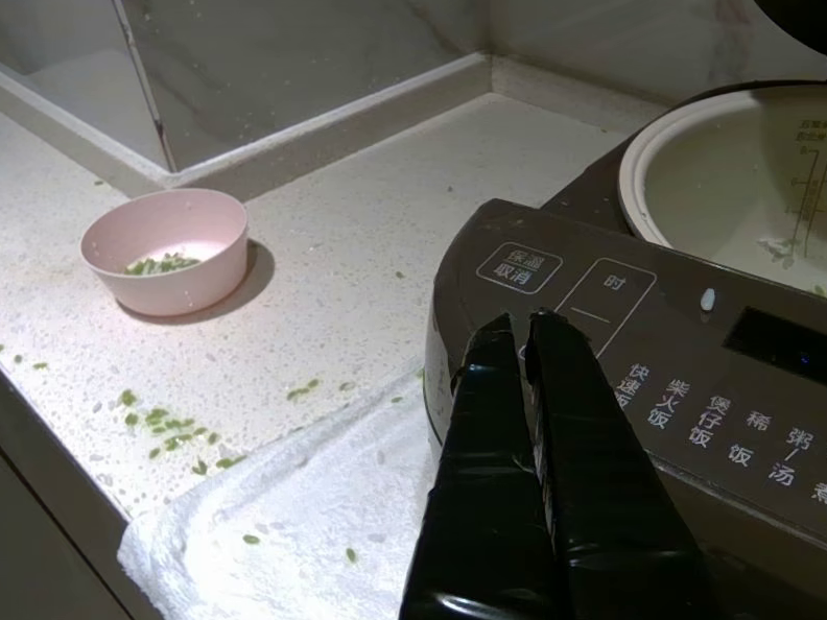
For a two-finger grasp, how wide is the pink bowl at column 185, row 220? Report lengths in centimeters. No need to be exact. 12
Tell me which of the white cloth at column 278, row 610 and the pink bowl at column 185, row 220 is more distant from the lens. pink bowl
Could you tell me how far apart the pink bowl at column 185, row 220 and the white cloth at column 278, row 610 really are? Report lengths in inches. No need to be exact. 14
